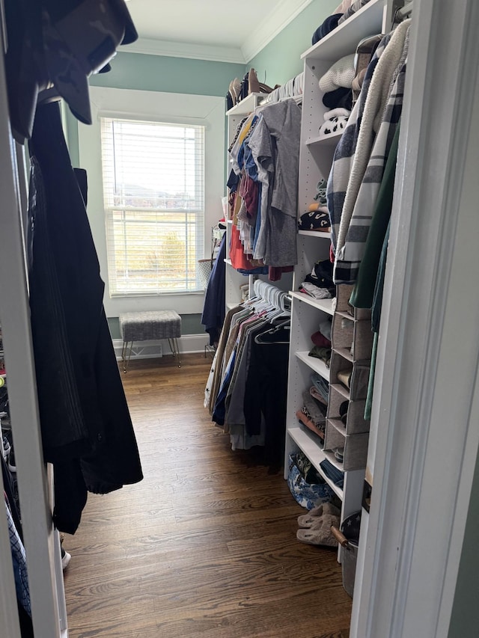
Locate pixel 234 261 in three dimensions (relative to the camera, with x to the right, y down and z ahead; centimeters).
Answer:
(-3, -36, 282)

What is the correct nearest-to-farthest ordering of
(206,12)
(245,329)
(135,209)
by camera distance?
(245,329) → (206,12) → (135,209)

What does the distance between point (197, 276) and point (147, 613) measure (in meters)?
3.12

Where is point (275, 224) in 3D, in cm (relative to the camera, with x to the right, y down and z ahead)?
(17, -45, 215)

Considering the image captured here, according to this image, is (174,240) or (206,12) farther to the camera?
(174,240)

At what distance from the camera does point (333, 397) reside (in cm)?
181

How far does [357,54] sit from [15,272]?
4.72 ft

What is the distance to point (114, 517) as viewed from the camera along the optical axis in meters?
2.18

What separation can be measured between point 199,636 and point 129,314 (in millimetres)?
2964

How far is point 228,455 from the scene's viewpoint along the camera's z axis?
270cm

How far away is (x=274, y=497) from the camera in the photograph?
7.61ft

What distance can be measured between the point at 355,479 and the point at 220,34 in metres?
3.52

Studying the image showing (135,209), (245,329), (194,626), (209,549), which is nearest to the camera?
(194,626)

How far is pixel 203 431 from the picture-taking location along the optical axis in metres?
2.99

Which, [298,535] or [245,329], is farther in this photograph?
[245,329]

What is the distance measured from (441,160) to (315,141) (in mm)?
1349

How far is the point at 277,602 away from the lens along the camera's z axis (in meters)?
1.71

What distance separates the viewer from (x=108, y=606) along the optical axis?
1681 millimetres

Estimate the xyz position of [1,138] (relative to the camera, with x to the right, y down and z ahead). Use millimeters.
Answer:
(-321, -243, 604)

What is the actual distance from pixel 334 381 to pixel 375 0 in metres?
1.32

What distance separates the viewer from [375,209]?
1218 millimetres

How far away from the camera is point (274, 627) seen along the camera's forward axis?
161 centimetres

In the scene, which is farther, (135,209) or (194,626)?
(135,209)
